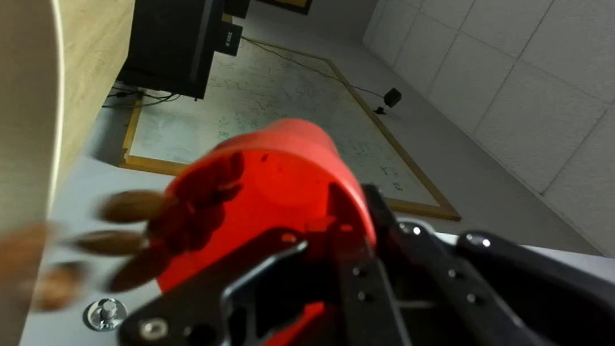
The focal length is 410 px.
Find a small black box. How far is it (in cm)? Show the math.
Pixel: (229, 38)
Edges: (225, 53), (232, 23)
Span in the image = √((232 - 225)² + (53 - 23)²) = 31 px
True span ≈ 8.2 cm
Depth = focal length · true span / span in the image = 410 · 8.2 / 31 = 108.5 cm
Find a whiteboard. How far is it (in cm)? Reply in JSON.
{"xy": [267, 103], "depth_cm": 149.5}
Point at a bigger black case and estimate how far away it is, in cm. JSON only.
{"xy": [171, 30], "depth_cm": 109.2}
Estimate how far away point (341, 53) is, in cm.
227.4
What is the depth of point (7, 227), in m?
0.141
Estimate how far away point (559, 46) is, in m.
1.369
